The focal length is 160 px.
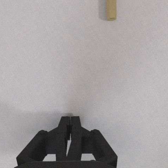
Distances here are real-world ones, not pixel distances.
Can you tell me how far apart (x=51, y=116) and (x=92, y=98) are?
0.046 meters

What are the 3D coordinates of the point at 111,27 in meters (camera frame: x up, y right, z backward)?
(0.056, 0.028, -0.158)

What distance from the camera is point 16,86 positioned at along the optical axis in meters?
0.163

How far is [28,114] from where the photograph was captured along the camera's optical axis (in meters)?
0.166

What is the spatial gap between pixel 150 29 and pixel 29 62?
0.411ft

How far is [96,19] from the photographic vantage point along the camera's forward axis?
15.7cm

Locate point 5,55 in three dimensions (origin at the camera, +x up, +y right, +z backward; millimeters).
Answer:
(29, -80, -159)

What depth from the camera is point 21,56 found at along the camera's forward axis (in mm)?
159

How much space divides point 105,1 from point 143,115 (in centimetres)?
12.1

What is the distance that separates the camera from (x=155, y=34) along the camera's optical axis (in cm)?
15.9

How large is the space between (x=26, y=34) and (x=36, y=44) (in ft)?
0.048

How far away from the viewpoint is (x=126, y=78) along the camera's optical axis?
6.44 inches

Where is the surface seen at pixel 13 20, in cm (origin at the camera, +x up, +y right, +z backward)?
(6.3, -7.0, -15.6)

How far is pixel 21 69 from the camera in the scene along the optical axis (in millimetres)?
161

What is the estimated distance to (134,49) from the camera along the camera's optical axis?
0.161 m

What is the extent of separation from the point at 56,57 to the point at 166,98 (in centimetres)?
12.1

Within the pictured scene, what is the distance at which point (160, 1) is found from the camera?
0.156m
